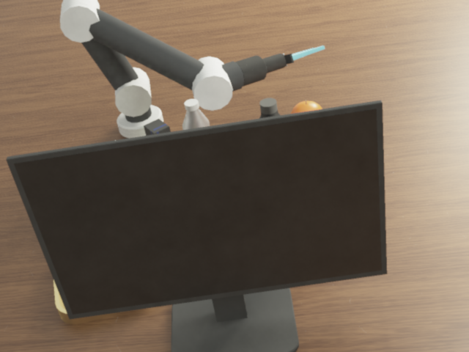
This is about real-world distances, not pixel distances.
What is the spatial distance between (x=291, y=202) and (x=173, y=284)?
252 millimetres

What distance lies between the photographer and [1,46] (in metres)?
2.436

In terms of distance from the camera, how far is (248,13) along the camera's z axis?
7.770 feet

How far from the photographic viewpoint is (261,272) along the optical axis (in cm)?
123.2

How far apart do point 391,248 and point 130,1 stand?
1.544 m

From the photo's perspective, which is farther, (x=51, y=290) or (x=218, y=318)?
(x=51, y=290)

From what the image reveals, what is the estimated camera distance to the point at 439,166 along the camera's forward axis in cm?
159.5

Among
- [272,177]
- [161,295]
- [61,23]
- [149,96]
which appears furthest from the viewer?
[149,96]

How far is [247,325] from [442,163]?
1.967ft

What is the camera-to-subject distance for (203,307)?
4.407ft

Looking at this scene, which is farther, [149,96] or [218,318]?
[149,96]

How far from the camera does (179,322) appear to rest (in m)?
1.322

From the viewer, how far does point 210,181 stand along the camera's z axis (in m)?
1.116

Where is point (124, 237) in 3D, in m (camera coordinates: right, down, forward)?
(-0.175, 0.097, 1.170)

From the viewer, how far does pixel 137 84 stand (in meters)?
1.781

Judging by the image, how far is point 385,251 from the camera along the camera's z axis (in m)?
1.220

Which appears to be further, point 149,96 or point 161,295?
point 149,96

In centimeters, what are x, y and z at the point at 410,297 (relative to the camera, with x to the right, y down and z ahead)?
(31.0, 21.4, 130.6)

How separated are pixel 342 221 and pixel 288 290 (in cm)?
23.1

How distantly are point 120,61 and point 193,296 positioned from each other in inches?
28.50

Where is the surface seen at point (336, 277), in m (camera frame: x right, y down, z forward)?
(0.173, 0.171, 1.249)

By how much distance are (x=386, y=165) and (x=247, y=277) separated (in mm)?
533

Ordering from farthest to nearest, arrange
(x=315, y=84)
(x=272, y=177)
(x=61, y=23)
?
(x=315, y=84), (x=61, y=23), (x=272, y=177)
